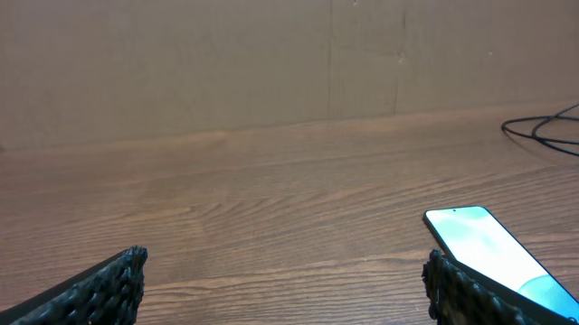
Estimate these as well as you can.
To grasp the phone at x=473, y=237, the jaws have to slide right.
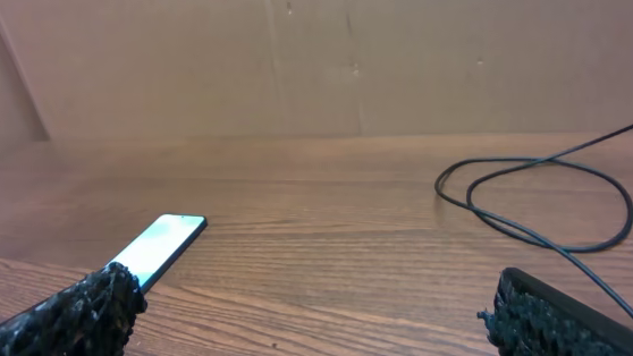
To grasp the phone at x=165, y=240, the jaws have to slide left.
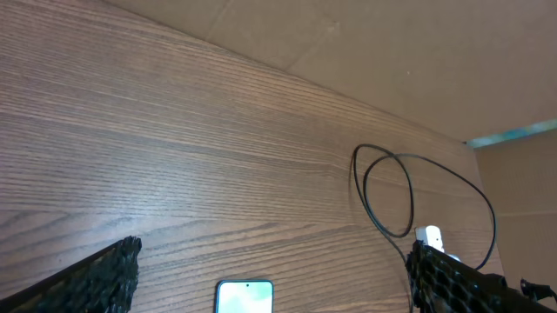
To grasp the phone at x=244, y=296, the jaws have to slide left.
